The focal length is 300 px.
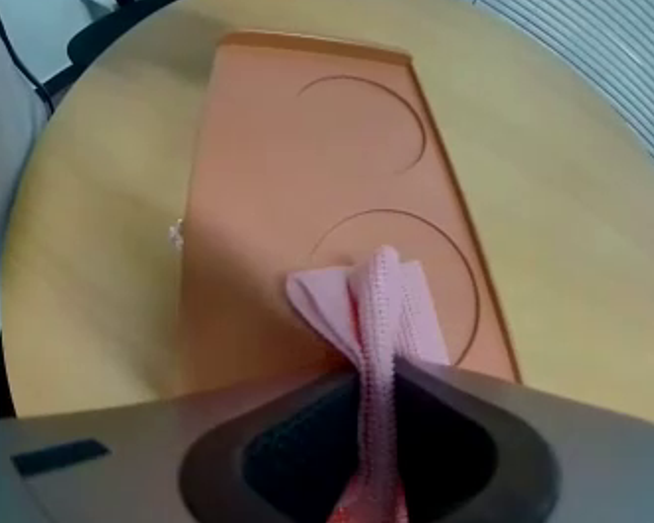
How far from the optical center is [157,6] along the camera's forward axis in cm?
73.2

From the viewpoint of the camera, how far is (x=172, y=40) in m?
0.267

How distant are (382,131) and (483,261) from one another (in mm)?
99

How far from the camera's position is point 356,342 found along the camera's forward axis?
0.327 ft

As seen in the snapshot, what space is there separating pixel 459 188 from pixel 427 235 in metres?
0.042

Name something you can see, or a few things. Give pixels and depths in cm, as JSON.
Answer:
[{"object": "box", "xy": [283, 180], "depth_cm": 14.8}, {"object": "cloth", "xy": [376, 306], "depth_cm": 9.9}]

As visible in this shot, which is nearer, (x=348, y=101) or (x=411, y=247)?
(x=411, y=247)

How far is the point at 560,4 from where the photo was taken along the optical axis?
1.413 ft

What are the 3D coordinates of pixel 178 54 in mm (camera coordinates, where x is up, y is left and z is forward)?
(208, 165, 261)

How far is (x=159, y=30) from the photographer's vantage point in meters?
0.270

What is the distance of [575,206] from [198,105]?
429 millimetres

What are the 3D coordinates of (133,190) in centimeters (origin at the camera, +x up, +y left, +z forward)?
(4.8, 14.5, 20.6)

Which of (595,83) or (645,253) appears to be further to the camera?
(595,83)

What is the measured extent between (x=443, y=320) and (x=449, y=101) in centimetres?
29.1

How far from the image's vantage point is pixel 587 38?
0.446 metres

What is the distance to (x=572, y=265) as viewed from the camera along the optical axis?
24.7cm

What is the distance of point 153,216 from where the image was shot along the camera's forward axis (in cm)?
20.3

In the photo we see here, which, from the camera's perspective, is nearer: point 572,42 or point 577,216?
point 577,216
